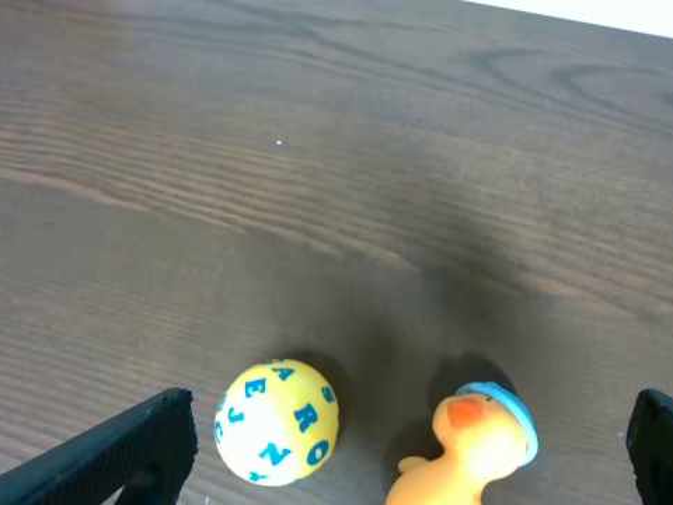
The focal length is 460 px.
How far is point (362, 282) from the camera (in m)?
0.34
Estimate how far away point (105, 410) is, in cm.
28.4
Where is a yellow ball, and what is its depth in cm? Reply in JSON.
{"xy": [279, 408], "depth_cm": 22.8}
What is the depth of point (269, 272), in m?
0.34
